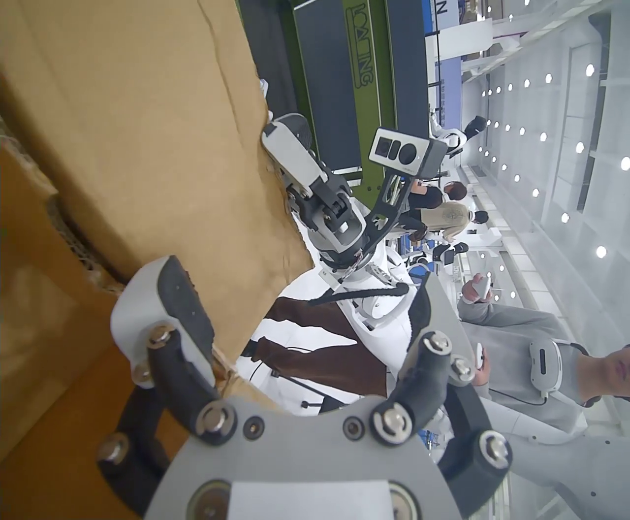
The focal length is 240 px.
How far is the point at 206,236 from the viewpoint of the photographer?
0.456 ft

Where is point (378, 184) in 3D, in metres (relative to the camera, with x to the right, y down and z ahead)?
(0.186, -0.202, 0.608)

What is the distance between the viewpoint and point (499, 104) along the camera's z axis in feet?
17.53

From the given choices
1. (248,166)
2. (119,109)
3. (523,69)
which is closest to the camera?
(119,109)

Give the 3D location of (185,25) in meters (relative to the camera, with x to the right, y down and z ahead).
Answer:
(-0.061, -0.119, 0.108)

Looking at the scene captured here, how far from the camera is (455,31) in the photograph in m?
4.34

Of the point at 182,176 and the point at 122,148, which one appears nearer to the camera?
the point at 122,148

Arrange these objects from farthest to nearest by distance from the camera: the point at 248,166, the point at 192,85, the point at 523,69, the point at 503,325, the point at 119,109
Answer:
the point at 523,69 → the point at 503,325 → the point at 248,166 → the point at 192,85 → the point at 119,109

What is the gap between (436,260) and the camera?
391.2 centimetres

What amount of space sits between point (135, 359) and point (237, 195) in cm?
11.0

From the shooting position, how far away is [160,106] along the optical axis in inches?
4.21

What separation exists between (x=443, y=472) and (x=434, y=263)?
183.84 inches

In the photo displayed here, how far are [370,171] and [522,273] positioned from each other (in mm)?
5861

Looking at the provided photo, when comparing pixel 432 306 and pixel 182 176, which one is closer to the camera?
pixel 432 306

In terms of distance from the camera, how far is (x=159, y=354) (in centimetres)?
7.0

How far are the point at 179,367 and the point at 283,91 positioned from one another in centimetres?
98.8

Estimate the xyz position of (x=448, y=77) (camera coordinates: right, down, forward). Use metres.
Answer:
(3.111, -4.080, 4.872)

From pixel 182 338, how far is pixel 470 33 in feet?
23.48

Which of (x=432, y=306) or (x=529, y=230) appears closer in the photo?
(x=432, y=306)

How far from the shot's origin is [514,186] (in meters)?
5.40

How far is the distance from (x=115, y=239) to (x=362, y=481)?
0.12m

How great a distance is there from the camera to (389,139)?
0.22 m

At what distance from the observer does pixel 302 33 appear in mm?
811
